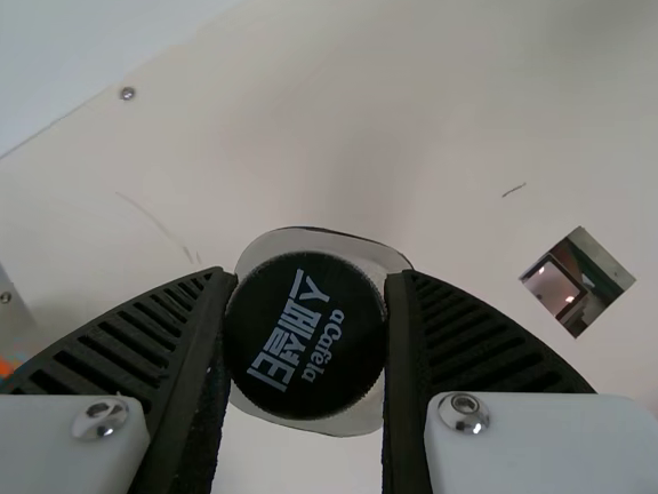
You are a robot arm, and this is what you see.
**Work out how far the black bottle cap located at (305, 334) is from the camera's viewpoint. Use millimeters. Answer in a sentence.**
The camera is separated from the black bottle cap located at (305, 334) by 104 millimeters.

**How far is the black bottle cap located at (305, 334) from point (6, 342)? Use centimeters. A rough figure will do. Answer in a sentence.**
The black bottle cap located at (305, 334) and point (6, 342) are 37 centimeters apart.

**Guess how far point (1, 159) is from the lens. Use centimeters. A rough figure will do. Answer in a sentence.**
Point (1, 159) is at a depth of 40 centimeters.

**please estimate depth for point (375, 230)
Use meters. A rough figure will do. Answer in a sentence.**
Measured from the camera, point (375, 230) is 0.36 meters away.

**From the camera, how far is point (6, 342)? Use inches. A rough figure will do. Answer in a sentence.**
The distance between the lens and point (6, 342) is 14 inches.

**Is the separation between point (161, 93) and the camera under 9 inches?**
no

